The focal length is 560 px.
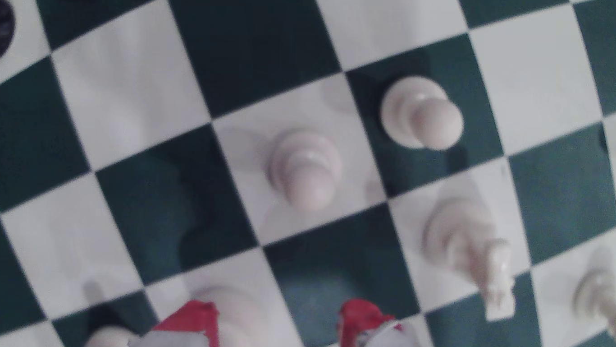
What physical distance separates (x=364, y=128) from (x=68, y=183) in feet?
0.28

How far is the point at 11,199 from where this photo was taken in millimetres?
149

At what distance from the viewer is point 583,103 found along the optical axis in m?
0.15

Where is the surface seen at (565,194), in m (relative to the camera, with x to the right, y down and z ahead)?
(0.080, 0.005, 0.154)

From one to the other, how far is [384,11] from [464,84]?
1.18 inches

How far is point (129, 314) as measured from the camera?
0.16m

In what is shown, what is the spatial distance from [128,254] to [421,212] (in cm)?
8.5

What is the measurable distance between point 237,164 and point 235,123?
1.1cm

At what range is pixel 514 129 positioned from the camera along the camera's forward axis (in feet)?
0.49

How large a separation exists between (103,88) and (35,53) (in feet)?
0.08

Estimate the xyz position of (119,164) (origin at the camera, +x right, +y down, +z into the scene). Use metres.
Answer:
(-0.052, -0.003, 0.149)

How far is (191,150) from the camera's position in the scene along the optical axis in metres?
0.15

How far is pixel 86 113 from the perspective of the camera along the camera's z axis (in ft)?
0.48

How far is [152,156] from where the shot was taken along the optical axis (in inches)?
5.85

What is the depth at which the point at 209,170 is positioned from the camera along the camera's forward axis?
5.90 inches

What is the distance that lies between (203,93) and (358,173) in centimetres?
4.7

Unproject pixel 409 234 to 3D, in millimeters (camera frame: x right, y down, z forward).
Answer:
(29, 17, 156)

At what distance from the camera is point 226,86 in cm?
14.5
